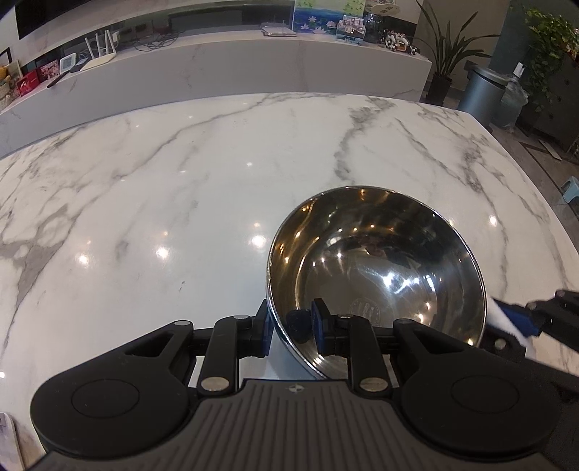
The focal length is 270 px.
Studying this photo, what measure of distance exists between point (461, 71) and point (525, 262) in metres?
1.899

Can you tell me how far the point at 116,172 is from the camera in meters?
0.257

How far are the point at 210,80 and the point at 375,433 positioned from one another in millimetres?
1369

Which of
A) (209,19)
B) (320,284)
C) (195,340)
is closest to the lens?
(195,340)

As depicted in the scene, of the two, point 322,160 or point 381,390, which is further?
point 322,160

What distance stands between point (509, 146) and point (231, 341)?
2.006 m

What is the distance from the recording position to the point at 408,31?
1129 millimetres

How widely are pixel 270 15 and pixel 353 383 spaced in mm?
1627

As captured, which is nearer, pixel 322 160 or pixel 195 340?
pixel 195 340

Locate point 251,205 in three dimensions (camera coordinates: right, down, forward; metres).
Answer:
(-0.039, -0.033, 0.242)

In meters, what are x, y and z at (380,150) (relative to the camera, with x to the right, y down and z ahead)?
(0.108, -0.115, 0.316)

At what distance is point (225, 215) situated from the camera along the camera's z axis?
23.3cm

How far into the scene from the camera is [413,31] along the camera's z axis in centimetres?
113.9

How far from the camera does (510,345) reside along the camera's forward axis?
0.102 meters

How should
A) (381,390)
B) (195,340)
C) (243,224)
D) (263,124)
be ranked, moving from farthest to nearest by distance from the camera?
1. (263,124)
2. (243,224)
3. (195,340)
4. (381,390)

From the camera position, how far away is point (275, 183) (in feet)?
0.857

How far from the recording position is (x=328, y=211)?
0.162m

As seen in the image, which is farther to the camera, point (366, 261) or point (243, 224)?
point (243, 224)

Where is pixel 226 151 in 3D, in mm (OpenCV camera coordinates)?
(-76, -100, 285)

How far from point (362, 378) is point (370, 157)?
286 mm

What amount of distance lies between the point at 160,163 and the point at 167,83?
3.600ft

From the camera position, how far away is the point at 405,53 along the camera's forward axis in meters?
1.108

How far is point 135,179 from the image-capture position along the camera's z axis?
0.823 feet
